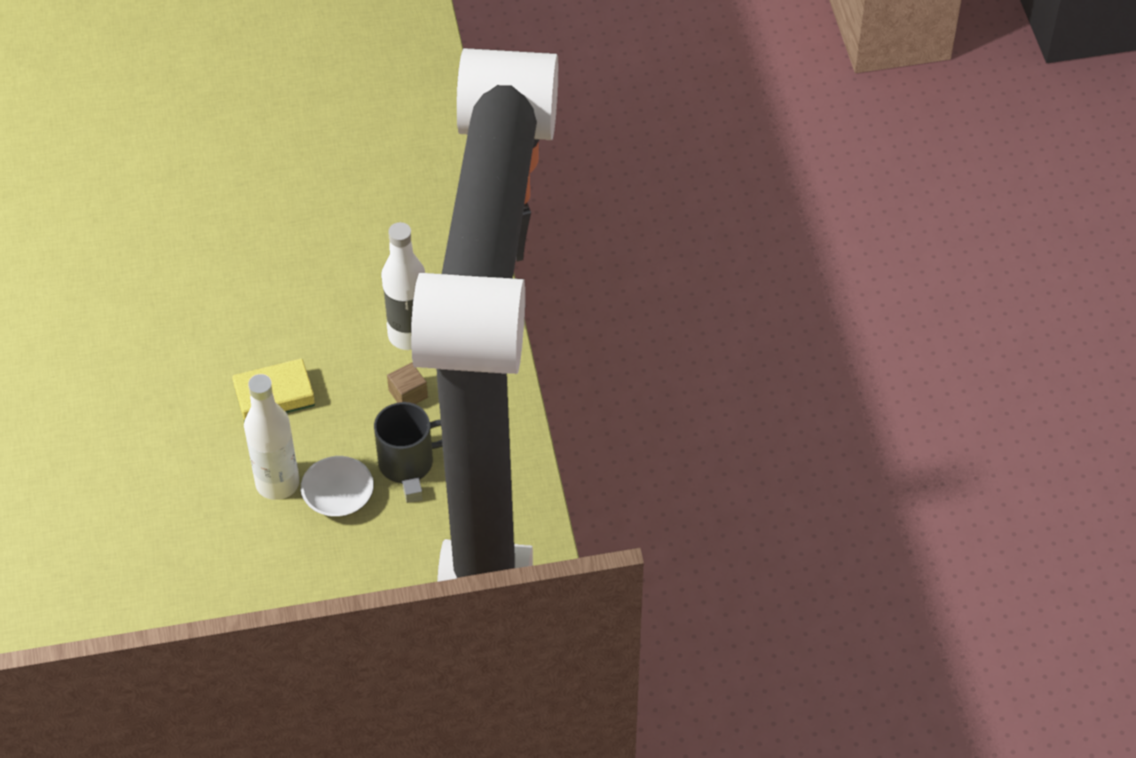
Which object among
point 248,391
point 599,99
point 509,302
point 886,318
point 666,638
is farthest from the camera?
point 599,99

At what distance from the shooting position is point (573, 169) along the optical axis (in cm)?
456.6

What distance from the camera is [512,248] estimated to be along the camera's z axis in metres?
2.715

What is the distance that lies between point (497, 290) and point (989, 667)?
64.30 inches

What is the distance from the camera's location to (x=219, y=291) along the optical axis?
3568mm

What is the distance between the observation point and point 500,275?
8.753 feet

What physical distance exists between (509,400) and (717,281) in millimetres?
1039

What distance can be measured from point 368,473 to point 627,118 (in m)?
1.478

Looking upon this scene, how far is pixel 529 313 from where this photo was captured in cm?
436.9

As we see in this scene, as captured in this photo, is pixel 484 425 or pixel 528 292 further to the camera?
pixel 528 292

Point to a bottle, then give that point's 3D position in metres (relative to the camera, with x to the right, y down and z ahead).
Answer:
[400,285], at (-0.230, -0.129, 3.389)

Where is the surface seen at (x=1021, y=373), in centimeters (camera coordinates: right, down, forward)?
(79.0, -1.0, 429.0)

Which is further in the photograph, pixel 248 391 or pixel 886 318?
pixel 886 318

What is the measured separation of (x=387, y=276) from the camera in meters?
3.393

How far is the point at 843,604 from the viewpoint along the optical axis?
402.0 cm

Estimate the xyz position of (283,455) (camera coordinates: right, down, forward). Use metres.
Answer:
(-0.380, 0.102, 3.283)

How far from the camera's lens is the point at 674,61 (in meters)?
4.723

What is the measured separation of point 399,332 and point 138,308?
15.39 inches

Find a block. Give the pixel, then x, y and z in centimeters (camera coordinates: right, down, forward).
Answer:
(412, 490), at (-21.1, 15.1, 334.0)
